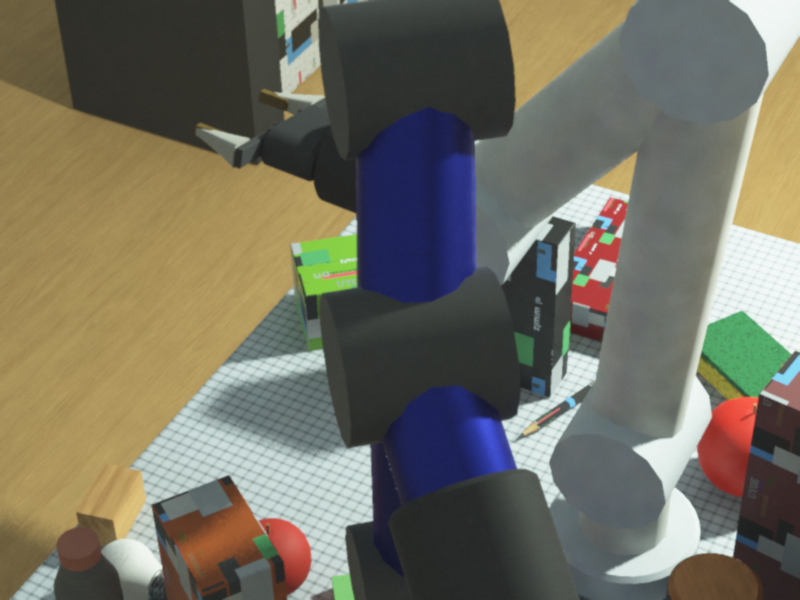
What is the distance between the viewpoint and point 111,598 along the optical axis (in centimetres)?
120.0

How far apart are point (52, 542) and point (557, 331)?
1009mm

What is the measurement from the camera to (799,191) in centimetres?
276.2

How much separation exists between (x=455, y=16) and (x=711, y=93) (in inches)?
9.90

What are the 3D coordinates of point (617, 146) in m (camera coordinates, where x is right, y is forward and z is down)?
(0.140, 1.072, -0.098)

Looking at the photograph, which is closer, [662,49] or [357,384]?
[357,384]

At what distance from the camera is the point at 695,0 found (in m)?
0.959

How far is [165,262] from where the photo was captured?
2.653 metres

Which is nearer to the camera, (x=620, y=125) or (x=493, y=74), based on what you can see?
(x=493, y=74)

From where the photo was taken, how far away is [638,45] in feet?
3.264

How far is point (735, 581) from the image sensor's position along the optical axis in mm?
1166

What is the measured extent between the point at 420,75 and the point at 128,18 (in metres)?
2.084

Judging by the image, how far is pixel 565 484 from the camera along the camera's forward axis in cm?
125.7

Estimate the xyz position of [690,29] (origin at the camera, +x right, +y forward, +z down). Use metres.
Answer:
(0.169, 0.972, -0.157)

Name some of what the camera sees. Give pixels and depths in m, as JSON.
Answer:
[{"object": "sponge", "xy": [740, 356], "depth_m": 1.485}]

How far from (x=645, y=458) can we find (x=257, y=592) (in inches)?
11.51

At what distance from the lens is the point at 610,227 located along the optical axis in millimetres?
1615

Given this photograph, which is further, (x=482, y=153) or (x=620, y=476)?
(x=620, y=476)
